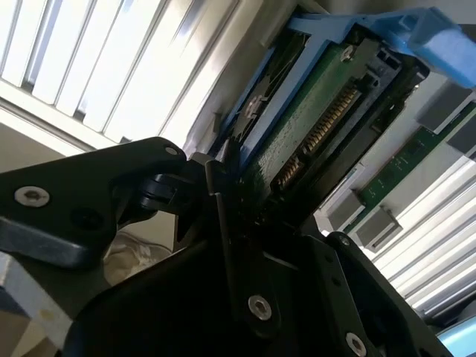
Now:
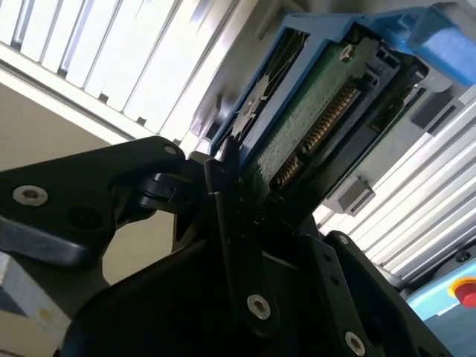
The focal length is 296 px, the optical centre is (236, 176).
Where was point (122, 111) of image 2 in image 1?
[102, 132]
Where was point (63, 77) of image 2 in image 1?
[29, 92]
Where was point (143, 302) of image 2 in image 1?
on the gripper
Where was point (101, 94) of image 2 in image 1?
[76, 111]
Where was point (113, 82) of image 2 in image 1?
[90, 100]
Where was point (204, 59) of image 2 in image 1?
[198, 71]
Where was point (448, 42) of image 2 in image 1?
moved
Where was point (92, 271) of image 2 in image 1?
on the gripper
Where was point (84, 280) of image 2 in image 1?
on the gripper
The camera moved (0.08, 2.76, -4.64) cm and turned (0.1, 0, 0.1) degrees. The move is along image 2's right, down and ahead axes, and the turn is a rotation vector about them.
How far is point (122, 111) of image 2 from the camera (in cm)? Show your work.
Match in image 1: (102, 132)
Lens distortion: small
Corrected for the turn = (102, 132) rotated by (-0.1, 0, -0.1) degrees = (102, 133)
Disparity in y = 133 - 111 = 22 px
Pixels from centre = 133 - 176 = -43 px
Depth = (focal length * move down - pixels from centre * move ahead) / disparity = (296 * 2.76 - (-43) * (-4.64)) / 22 = (816.96 - 199.52) / 22 = 617.44 / 22 = 28.1 cm
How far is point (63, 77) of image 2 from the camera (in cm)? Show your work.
Match in image 1: (29, 92)
Lens distortion: small
Corrected for the turn = (29, 92) rotated by (-0.1, 0, -0.1) degrees = (29, 93)
Disparity in x = 29 - 63 = -34 px
Pixels from centre = 29 - 236 = -207 px
Depth = (focal length * move right - pixels from centre * move ahead) / disparity = (296 * 0.08 - (-207) * (-4.64)) / (-34) = (23.68 - 960.48) / (-34) = -936.8 / (-34) = 27.6 cm
